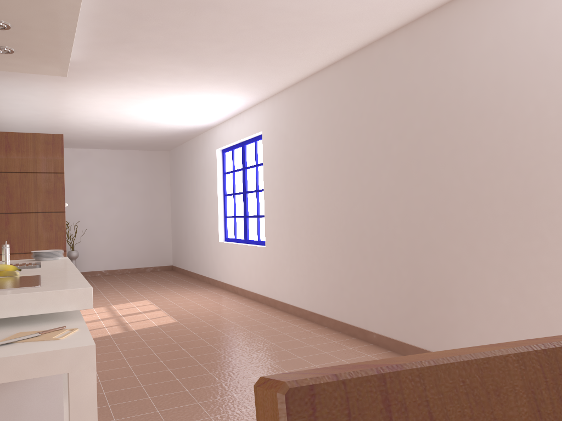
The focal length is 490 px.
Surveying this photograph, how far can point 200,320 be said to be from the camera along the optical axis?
520 cm

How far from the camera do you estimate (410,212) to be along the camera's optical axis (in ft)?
12.0

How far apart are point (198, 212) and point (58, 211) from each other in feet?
11.7

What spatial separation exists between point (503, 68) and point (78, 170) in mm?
8382

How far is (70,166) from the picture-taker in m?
9.37

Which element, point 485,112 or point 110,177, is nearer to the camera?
point 485,112

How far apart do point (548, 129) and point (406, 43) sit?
138cm

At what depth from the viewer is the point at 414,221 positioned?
3.61m

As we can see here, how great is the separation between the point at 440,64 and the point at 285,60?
1527 mm

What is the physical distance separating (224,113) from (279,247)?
2106mm

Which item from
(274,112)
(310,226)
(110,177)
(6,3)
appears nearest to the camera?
(6,3)

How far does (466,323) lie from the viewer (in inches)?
126

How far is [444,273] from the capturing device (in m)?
3.35

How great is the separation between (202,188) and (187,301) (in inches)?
95.1

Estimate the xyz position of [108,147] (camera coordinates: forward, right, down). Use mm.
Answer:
(9376, -3325, -1221)

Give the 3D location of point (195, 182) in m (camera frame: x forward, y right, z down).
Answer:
(8.60, -1.52, -0.49)

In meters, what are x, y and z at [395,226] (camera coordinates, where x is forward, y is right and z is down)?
(3.80, 0.89, 0.13)

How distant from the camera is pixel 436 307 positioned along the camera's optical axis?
135 inches

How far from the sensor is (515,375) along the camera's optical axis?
7.6 inches

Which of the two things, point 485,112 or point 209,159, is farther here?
point 209,159

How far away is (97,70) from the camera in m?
4.52

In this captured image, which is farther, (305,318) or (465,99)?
(305,318)

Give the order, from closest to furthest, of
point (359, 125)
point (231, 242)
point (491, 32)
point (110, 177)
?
point (491, 32), point (359, 125), point (231, 242), point (110, 177)
